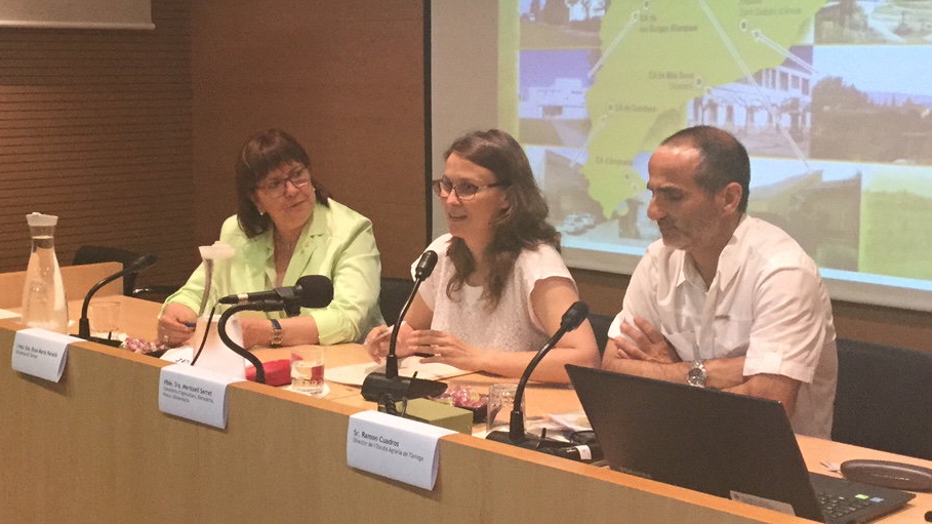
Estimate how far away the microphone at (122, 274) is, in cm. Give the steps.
Opposite edges: (152, 253), (79, 337)
True size parallel to the image plane: about 26.9 cm
Size in pixels = sqrt((152 - 79)^2 + (337 - 253)^2) = 111 px
Focal length: about 1500 px
Depth = focal length * true size / size in pixels = 1500 * 26.9 / 111 = 363.5 cm
